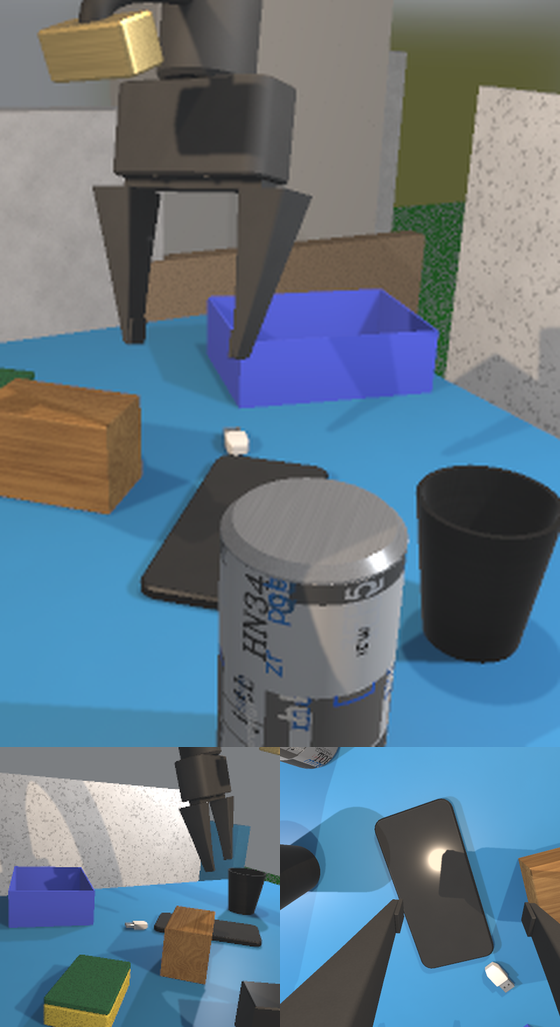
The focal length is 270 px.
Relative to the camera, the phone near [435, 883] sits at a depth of 25.6 centimetres.
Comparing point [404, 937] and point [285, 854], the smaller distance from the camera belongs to point [285, 854].
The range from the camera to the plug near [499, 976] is 26.3 centimetres.
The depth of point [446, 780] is 24.0 centimetres.
